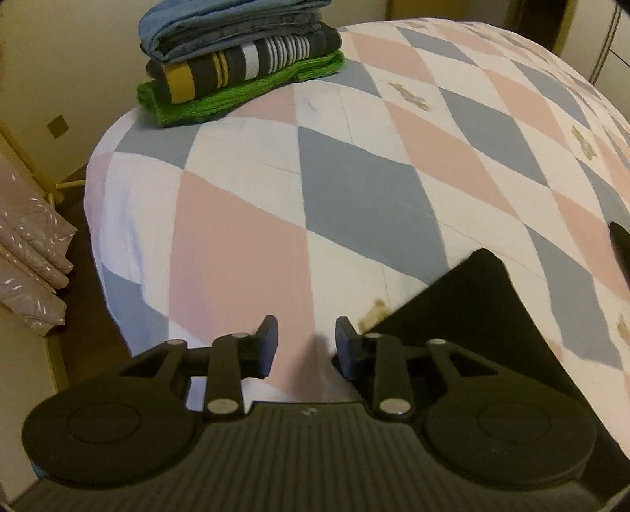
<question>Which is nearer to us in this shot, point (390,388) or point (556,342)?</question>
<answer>Point (390,388).</answer>
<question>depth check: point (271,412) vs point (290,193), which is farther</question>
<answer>Point (290,193).</answer>
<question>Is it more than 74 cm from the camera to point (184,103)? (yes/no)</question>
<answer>No.</answer>
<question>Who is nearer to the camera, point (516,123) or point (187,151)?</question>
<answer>Point (187,151).</answer>
